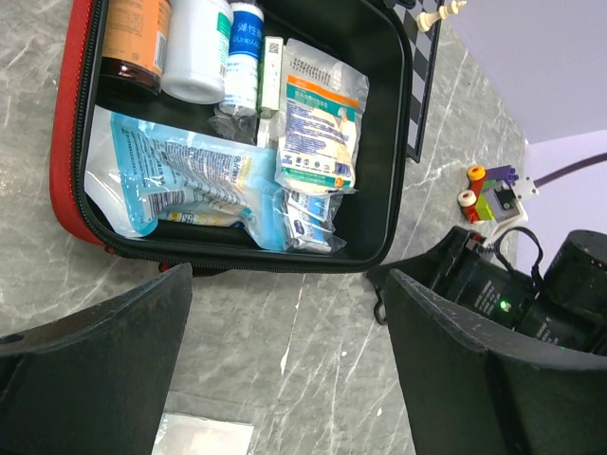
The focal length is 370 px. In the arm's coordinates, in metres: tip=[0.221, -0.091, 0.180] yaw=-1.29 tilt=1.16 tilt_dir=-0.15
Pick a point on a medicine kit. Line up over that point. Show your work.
Medicine kit: at (230, 135)
Going straight down, the gripper lands at: (134, 268)
Gap right in the picture ≈ 0.057 m
Gap up in the picture ≈ 0.107 m
Picture right, in the arm's axes = (cos(yaw), sin(yaw)) = (cos(-1.29), sin(-1.29)) = (0.277, -0.961)
Picture up, in the arm's axes = (-sin(yaw), cos(yaw)) = (0.961, 0.277)
Move = gap right * picture right + gap up * picture up = 0.057 * (0.277, -0.961) + 0.107 * (0.961, 0.277) = (0.119, -0.025) m
New position = tip + move = (0.221, -0.091) + (0.119, -0.025) = (0.340, -0.116) m
Distance to move = sqrt(0.119^2 + (-0.025)^2) = 0.122 m
Lined up before moving (within 0.02 m)? 0.122 >= 0.02, so no
